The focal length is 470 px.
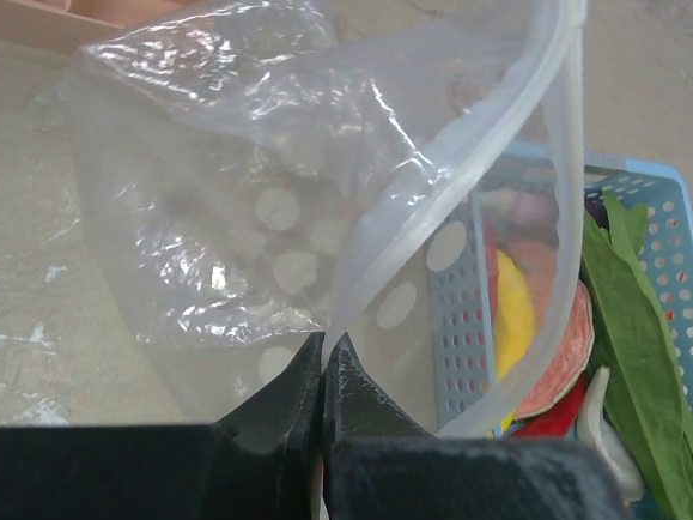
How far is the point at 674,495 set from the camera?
1.084 feet

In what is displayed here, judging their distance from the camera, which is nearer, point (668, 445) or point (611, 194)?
point (668, 445)

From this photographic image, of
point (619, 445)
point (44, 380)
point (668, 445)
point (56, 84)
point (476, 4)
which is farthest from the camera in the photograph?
point (476, 4)

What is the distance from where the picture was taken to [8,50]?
11.89 inches

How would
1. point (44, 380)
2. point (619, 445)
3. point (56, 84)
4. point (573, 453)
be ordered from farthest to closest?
point (619, 445)
point (56, 84)
point (44, 380)
point (573, 453)

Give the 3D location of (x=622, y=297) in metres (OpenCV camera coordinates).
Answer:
(0.203, 0.028, 0.335)

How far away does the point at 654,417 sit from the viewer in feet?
1.10

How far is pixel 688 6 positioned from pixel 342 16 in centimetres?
48.7

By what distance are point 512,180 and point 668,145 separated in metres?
0.28

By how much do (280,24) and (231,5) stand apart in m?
0.04

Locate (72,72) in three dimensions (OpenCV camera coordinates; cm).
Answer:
(-18.2, -12.4, 31.0)

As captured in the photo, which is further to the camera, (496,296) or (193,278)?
(496,296)

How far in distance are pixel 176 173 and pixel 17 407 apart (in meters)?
0.17

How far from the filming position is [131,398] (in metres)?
0.28

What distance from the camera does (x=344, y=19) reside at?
396 mm

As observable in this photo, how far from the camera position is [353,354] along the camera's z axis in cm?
12.2

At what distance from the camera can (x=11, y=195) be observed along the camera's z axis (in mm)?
284

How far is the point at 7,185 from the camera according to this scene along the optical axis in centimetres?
28.5

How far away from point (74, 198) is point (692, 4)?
0.74 meters

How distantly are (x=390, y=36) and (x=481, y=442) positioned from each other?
0.42 m

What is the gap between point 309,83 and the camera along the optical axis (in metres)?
0.35

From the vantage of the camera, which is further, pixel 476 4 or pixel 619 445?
pixel 476 4

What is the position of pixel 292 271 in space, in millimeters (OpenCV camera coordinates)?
(-37, 8, 325)
